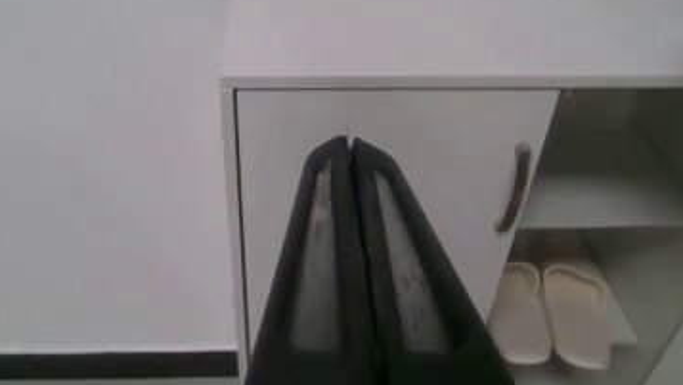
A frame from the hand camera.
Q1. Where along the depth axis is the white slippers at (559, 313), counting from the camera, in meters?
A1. Approximately 0.835 m.

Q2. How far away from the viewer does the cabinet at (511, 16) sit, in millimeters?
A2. Approximately 546 mm.

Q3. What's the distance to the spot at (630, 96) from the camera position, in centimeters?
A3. Approximately 83.5 cm.

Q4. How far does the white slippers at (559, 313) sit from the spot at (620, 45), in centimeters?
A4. Approximately 42.6 cm.

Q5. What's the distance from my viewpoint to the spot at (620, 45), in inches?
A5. Approximately 20.3 in.

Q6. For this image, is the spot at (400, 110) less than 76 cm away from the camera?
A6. Yes.

